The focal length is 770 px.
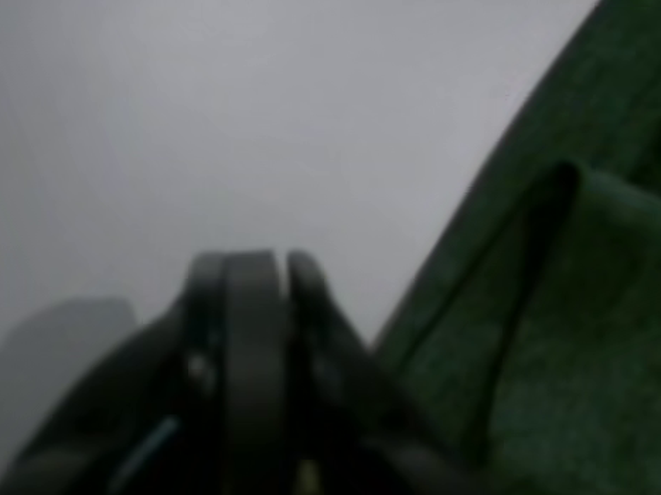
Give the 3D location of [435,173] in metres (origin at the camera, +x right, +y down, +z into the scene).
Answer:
(0.023, -0.016, 0.182)

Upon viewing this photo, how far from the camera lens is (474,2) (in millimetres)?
184

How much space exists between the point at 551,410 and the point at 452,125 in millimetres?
68

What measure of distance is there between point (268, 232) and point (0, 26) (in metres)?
0.079

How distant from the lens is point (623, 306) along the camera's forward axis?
0.577 ft

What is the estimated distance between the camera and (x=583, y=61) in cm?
18.3

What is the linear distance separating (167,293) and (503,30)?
0.315ft

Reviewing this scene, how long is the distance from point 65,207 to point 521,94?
107mm

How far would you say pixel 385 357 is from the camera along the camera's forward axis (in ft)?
0.586

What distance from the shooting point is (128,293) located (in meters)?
0.177

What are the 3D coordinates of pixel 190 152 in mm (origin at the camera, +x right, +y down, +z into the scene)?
(-33, -22, 180)

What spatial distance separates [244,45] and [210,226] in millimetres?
42

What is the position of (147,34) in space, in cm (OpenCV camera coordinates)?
(-4.3, -4.9, 18.1)

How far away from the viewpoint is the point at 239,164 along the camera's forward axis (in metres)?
0.180

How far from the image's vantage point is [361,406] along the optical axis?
8.5cm

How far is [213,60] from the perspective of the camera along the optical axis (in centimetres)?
18.2

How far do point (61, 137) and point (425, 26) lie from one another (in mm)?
87

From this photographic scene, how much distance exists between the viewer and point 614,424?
0.176 metres
